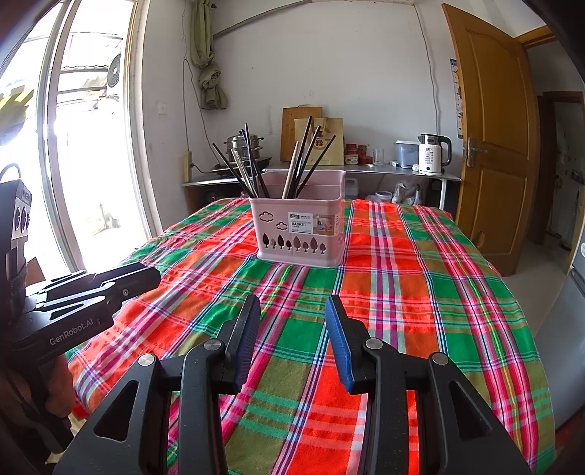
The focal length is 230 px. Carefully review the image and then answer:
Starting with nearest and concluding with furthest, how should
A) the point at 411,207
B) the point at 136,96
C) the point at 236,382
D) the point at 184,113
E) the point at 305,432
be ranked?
the point at 236,382 < the point at 305,432 < the point at 411,207 < the point at 136,96 < the point at 184,113

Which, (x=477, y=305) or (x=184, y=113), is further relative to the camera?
(x=184, y=113)

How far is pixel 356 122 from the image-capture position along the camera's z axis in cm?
142.8

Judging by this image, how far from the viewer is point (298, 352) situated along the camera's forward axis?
0.21 metres

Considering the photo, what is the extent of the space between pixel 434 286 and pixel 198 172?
1.73 meters

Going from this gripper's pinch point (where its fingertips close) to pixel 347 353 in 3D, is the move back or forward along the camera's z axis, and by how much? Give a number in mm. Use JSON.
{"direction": "back", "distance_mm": 55}

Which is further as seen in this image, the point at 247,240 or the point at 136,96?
the point at 136,96

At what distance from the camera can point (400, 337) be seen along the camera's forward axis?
0.21 m

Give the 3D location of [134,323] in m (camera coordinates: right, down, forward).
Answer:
(-0.217, 0.109, 0.244)

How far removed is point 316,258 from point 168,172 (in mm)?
1411

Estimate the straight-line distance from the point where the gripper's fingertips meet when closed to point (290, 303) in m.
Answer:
0.16

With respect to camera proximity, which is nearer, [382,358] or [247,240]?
[382,358]

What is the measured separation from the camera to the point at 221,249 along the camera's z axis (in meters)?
0.42

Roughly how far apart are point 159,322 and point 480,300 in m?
0.44

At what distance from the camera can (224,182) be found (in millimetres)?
1374

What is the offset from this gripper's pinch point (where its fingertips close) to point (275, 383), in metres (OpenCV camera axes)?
(-0.016, 0.092, 0.053)

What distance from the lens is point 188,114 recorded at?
1.35m

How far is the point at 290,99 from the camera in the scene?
4.827 feet

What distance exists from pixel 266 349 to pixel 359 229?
34.5 cm

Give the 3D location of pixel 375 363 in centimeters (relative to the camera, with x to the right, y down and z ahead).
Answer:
(3.0, 4.2, 6.8)

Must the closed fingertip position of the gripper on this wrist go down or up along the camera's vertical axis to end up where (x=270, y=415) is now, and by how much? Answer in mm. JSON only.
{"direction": "down", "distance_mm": 109}

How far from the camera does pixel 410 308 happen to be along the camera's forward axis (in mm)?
248

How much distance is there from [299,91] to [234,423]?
1.85 meters

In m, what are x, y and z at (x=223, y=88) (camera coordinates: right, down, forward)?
(-0.574, -1.336, 1.519)

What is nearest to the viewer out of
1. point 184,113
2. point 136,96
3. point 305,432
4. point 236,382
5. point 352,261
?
point 236,382

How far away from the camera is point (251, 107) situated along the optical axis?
1.56 meters

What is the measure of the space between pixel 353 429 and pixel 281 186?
353mm
